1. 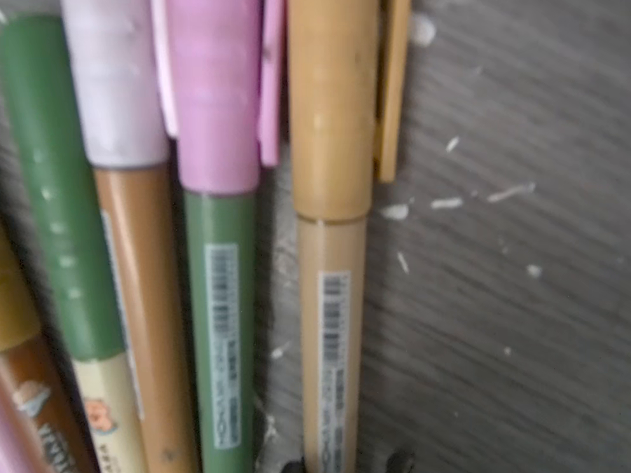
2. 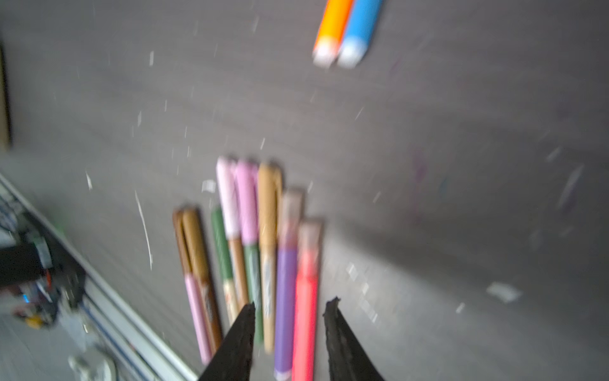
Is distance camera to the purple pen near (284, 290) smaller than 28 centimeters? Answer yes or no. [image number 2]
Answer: yes
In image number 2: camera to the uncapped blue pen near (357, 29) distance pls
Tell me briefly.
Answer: Around 12.2 centimeters.
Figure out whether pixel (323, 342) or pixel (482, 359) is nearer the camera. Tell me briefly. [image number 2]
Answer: Pixel (482, 359) is nearer the lens.
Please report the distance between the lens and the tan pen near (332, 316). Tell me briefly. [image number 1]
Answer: Looks like 7.3 centimeters.
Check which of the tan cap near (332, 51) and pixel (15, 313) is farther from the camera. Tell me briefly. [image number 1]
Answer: The farther one is pixel (15, 313).
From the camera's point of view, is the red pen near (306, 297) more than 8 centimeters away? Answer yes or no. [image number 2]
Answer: yes
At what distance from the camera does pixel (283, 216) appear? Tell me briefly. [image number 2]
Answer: Maybe 15.2 centimeters.
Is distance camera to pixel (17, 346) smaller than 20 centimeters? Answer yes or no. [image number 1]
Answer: yes
